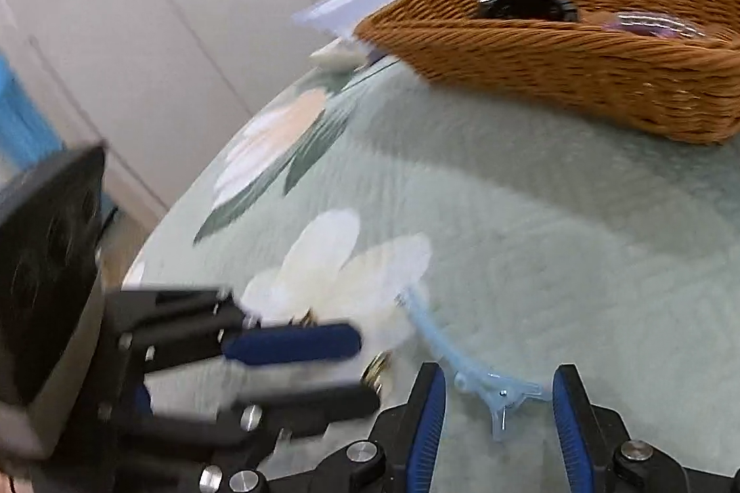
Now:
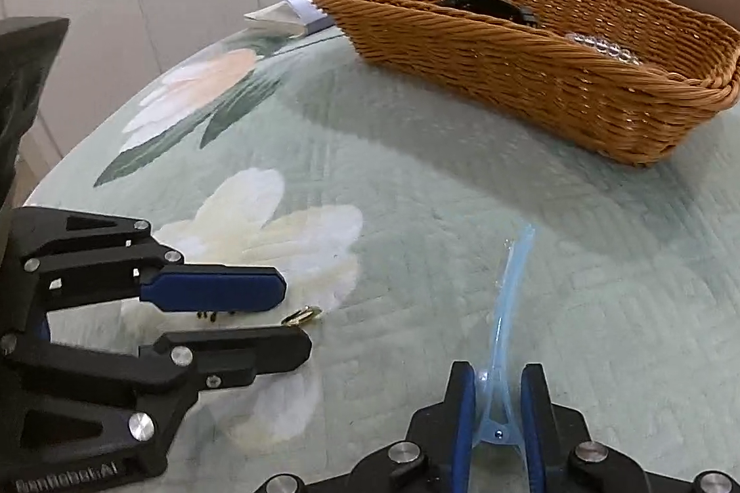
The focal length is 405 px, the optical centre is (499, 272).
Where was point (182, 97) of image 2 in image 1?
[264, 147]
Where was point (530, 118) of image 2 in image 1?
[590, 112]
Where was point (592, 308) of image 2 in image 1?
[661, 317]
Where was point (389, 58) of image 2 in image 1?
[447, 75]
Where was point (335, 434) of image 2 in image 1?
hidden
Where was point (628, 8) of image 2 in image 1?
out of view
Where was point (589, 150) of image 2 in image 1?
[656, 135]
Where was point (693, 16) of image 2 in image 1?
out of view
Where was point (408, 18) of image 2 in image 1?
[443, 37]
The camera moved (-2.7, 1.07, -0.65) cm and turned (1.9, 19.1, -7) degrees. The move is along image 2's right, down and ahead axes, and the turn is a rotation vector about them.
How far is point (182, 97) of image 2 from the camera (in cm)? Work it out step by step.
Match in image 1: (264, 147)
Lens distortion: too large to triangulate
Depth ≈ 25.0 cm
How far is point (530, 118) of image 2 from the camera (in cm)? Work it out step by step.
Match in image 1: (590, 112)
Lens distortion: too large to triangulate
Depth ≈ 21.2 cm
